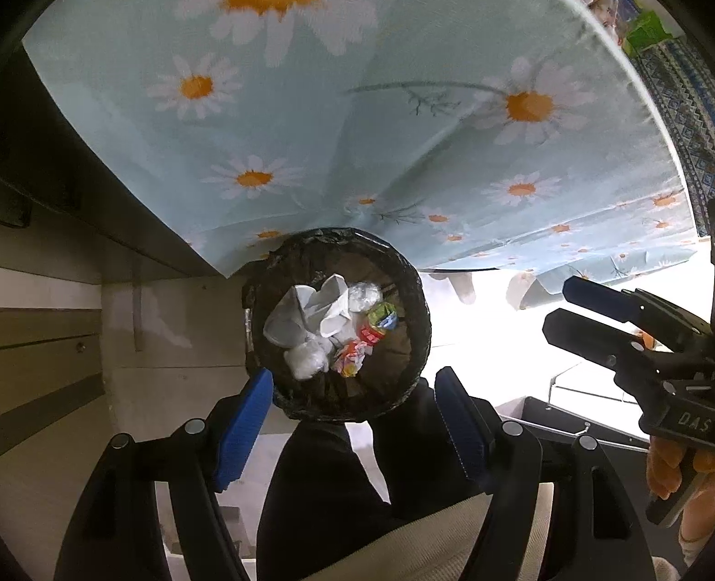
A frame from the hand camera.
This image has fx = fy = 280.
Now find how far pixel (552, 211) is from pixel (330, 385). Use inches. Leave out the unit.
14.5
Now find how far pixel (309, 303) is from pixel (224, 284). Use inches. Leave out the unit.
19.2
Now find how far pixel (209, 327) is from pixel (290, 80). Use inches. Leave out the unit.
31.9
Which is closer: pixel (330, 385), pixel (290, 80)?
pixel (290, 80)
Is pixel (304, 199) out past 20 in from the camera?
No
